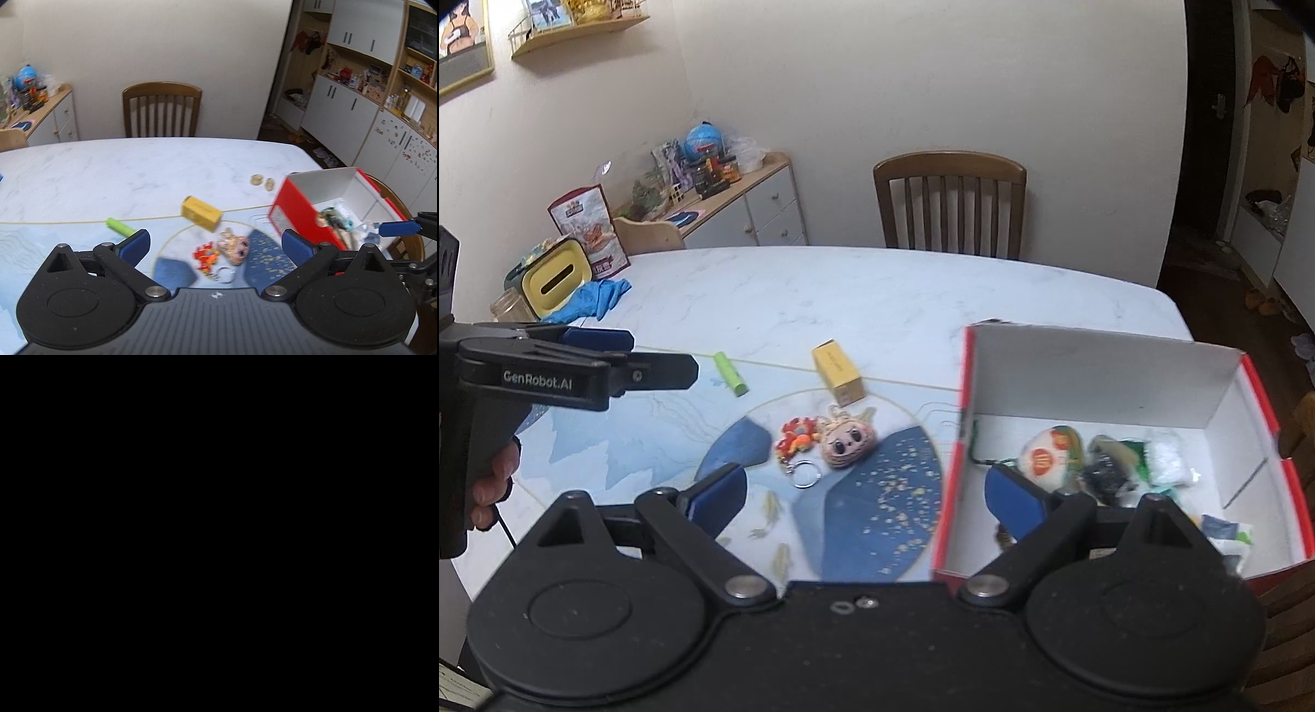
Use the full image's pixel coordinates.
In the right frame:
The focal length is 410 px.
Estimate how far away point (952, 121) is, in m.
1.025
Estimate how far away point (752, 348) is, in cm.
52.7
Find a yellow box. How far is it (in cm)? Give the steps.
Position in the image: (838, 371)
Edge pixels: (825, 381), (854, 363)
Apparent span = √((854 − 825)² + (381 − 363)²) = 34 px
Physical span ≈ 3.6 cm
Depth = focal length × physical span ÷ apparent span = 410 × 3.6 ÷ 34 = 43.4 cm
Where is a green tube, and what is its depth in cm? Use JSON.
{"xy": [729, 373], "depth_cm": 47.1}
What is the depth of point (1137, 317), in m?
0.473
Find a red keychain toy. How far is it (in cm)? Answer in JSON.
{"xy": [798, 435], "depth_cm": 39.4}
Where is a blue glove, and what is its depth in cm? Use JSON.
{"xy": [598, 298], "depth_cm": 67.6}
